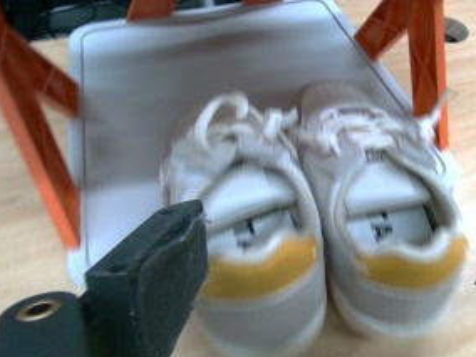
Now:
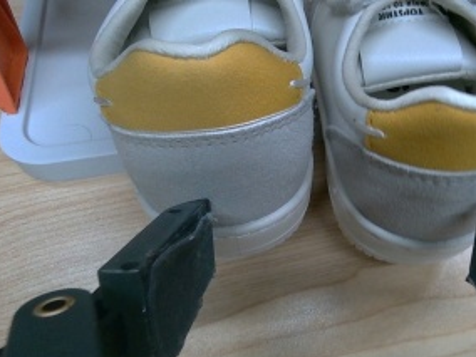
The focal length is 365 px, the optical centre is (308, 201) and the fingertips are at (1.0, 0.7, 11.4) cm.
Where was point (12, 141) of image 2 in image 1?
[80, 273]
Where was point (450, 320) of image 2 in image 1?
out of view
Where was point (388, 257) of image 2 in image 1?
[379, 336]
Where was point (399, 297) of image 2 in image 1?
out of view
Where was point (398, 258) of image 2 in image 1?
[386, 336]
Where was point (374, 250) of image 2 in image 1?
[369, 332]
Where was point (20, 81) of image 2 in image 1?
[78, 220]
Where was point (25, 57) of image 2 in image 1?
[78, 199]
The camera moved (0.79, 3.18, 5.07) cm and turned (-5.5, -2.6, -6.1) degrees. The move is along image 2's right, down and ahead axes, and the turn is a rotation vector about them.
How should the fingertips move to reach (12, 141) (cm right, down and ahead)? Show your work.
Same point in image 1: (80, 273)
Lens distortion: small
With the camera's turn undone = (80, 273) rotated by (5.5, 2.6, 6.1) degrees = (100, 213)
Parallax in x = 100 − 12 = 88 px
Pixels from centre = 100 − 308 = -208 px
Depth = (focal length × move right − pixels from centre × move ahead) / parallax = (365 × 0.79 − (-208) × 5.07) / 88 = (288.35 − (-1054.56)) / 88 = 1342.91 / 88 = 15.3 cm
Right of the camera ≈ -12.6 cm
Down from the camera ≈ -2.5 cm
From the fingertips = (right, down, depth) − fingertips = (-12.6, -2.5, 15.3) − (1.0, 0.7, 11.4) = (-13.6, -3.2, 3.9) cm
Would the fingertips close on that exact spot? no
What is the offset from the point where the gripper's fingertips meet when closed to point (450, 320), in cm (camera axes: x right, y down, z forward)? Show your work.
Same point in image 1: out of view, so can't triangulate
Estimated depth ≈ 13.5 cm
Right of the camera = (x − centre x) × depth / focal length = (450 − 308) × 13.5 / 365 = 5.3 cm
Down from the camera = (y − centre y) × depth / focal length = (320 − 201) × 13.5 / 365 = 4.4 cm
From the fingertips = (right, down, depth) − fingertips = (5.3, 4.4, 13.5) − (1.0, 0.7, 11.4) = (4.3, 3.7, 2.1) cm
Would the fingertips close on that exact spot? no
